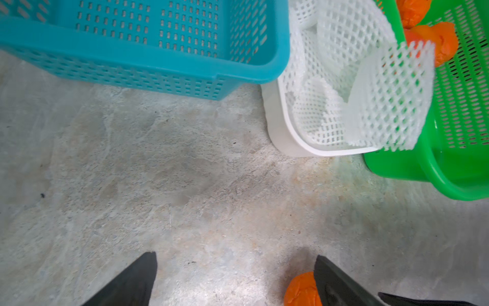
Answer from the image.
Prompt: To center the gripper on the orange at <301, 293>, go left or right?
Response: Right, judging by the image.

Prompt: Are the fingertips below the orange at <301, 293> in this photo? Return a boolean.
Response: False.

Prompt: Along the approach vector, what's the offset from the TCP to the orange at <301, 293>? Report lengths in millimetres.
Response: Something like 46 mm.

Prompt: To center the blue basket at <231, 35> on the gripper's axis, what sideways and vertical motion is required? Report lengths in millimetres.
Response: Move the gripper 8 mm to the left and 124 mm up.

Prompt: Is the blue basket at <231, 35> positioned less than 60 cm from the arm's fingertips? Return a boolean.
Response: true

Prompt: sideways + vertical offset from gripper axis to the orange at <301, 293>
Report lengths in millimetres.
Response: The sideways and vertical offset from the gripper's axis to the orange at <301, 293> is 73 mm to the right and 125 mm down.

